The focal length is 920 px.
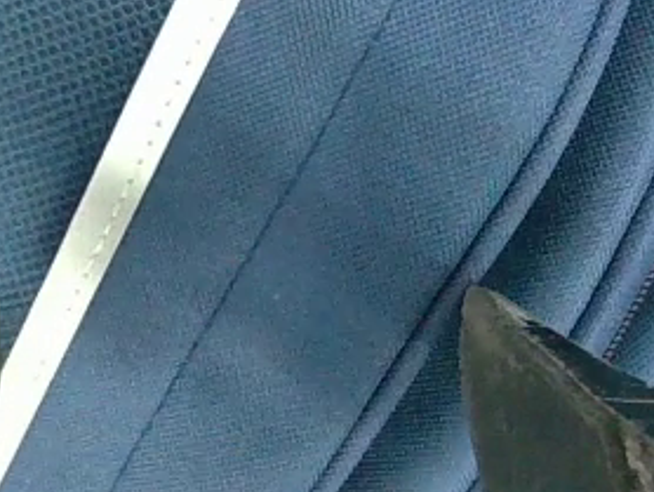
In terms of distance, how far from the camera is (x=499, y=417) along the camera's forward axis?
12.8 centimetres

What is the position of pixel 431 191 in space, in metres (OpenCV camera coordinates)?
(0.016, -0.009, 0.149)

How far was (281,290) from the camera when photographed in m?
0.154

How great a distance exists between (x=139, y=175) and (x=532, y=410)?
7.1cm

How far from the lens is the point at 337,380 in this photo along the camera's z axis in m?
0.160

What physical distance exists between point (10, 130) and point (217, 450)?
0.219ft

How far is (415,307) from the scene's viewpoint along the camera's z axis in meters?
0.156

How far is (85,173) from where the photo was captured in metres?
0.151

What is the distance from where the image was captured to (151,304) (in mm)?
155

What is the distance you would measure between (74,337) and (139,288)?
0.016m

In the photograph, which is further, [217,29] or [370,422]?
[370,422]

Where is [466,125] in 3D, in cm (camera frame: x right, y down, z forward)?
(2.1, -1.9, 14.6)

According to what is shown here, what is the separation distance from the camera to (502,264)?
160 millimetres

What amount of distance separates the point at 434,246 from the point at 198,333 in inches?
1.66

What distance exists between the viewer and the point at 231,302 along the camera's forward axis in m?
0.155

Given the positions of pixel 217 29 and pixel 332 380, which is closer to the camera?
pixel 217 29

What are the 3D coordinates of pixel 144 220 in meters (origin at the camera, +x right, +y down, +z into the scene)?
(-0.030, -0.004, 0.150)

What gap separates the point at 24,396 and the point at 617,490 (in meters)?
0.108

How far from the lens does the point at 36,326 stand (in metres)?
0.158

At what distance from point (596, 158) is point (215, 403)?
7.6 cm
